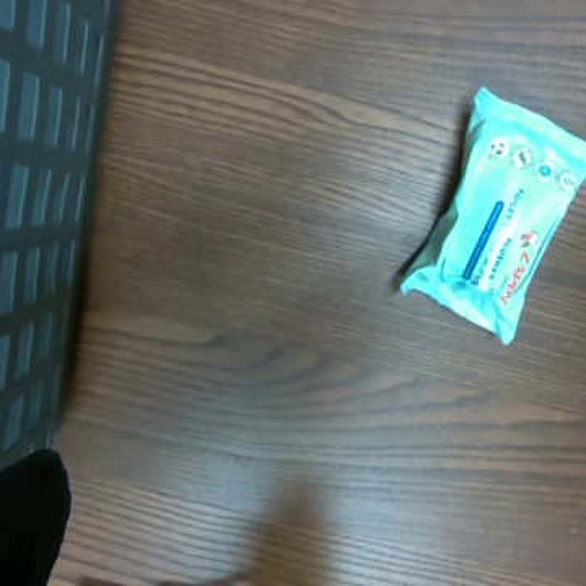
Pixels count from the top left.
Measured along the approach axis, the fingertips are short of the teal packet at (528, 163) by 9.2 in.
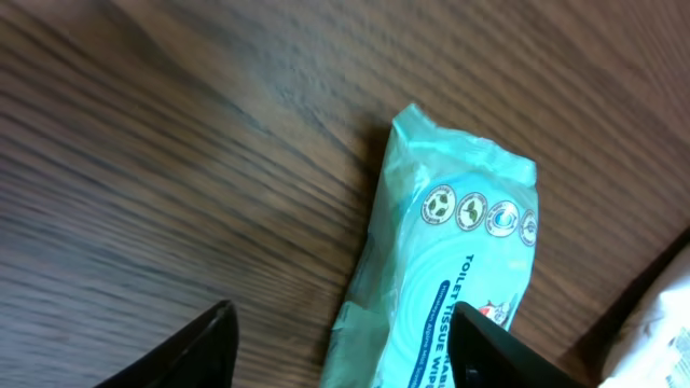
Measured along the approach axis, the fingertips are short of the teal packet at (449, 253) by 1.3 in.
